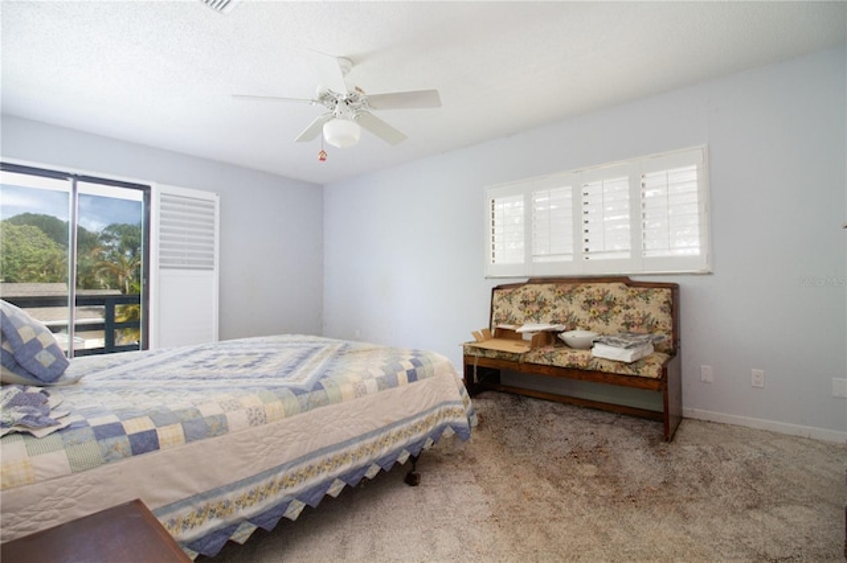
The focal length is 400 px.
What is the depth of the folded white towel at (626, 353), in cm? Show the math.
Opposite edges: (591, 352), (653, 352)
Real size ≈ 39.1 cm
Apparent size = 653 - 591 = 62 px
Depth = focal length × real size / apparent size = 400 × 39.1 / 62 = 252.3 cm
